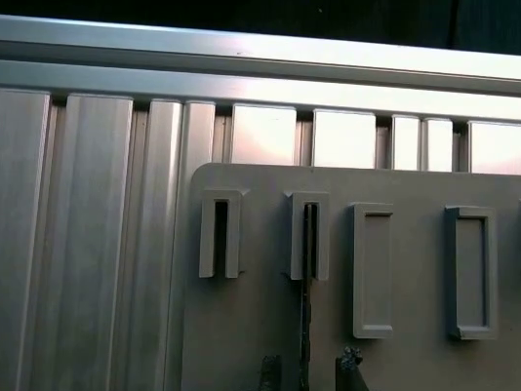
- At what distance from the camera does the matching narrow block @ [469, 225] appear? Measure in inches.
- 6.9in.
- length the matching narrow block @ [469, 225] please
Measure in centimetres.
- 5.8cm.
